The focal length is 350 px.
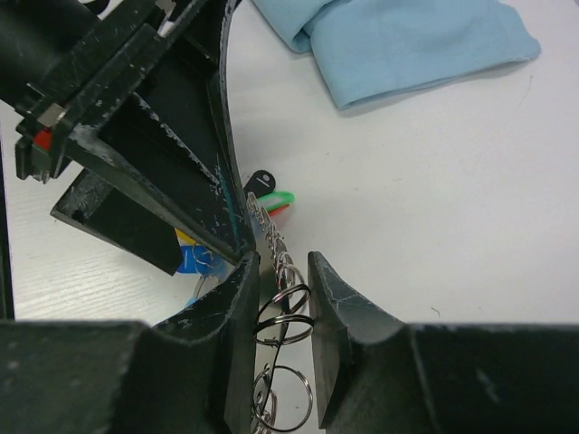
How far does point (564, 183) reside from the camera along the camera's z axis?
1.188 feet

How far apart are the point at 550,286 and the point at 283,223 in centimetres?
24.8

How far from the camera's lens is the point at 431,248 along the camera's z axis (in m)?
0.311

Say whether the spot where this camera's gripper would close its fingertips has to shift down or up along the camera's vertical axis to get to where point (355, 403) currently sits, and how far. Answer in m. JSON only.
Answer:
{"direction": "down", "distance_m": 0.017}

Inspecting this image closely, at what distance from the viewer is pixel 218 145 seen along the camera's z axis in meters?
0.145

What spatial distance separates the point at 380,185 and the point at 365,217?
3.7 cm

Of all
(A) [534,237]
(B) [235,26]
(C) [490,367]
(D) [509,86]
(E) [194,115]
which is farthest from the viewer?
(D) [509,86]

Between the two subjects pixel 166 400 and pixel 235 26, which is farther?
pixel 235 26

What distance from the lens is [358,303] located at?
9.1 cm

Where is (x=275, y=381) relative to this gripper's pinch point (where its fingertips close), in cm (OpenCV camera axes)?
(-0.8, 10.1, 10.4)

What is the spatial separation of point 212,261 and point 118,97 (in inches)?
6.72

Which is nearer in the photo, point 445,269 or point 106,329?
point 106,329

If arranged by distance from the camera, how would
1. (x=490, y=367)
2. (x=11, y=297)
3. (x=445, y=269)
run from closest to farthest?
(x=490, y=367)
(x=11, y=297)
(x=445, y=269)

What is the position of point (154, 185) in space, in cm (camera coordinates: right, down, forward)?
(-4.8, -1.2, 12.6)

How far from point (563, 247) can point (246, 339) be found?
1.190ft

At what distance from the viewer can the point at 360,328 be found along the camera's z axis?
71 millimetres

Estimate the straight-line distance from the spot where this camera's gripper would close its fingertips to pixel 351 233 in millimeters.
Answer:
165

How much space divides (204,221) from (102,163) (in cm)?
4.3

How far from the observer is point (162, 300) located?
0.262 meters

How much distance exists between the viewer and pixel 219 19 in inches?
5.47

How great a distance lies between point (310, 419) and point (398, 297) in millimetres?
115

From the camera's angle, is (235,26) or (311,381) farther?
(235,26)

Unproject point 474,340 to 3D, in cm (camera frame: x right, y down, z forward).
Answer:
(1.8, 1.2, 3.4)

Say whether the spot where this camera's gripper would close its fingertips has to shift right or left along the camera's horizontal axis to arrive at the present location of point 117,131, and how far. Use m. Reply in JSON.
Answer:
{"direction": "left", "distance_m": 0.057}

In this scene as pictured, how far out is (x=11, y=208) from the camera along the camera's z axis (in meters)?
0.269

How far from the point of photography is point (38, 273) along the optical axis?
0.256m

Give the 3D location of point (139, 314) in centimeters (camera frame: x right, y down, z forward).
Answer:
(-10.9, 7.0, 25.6)
